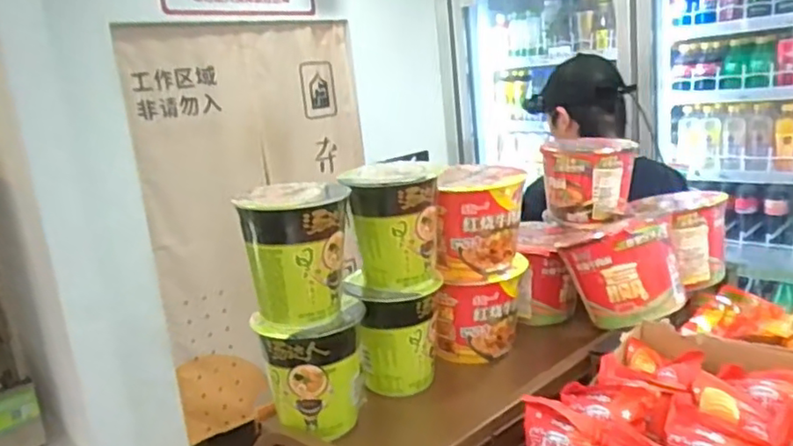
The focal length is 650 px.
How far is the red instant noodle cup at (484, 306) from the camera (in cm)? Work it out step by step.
Edges: (524, 256), (437, 355)
True size ≈ 16.2 cm
Size in the image = √((524 - 437)² + (355 - 256)²) = 132 px
Depth = focal length × true size / size in the image = 650 × 16.2 / 132 = 79.8 cm
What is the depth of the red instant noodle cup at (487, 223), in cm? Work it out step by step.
Edges: (481, 164), (481, 281)
True size ≈ 13.8 cm
Size in the image = 281 - 164 = 117 px
Depth = focal length × true size / size in the image = 650 × 13.8 / 117 = 76.7 cm
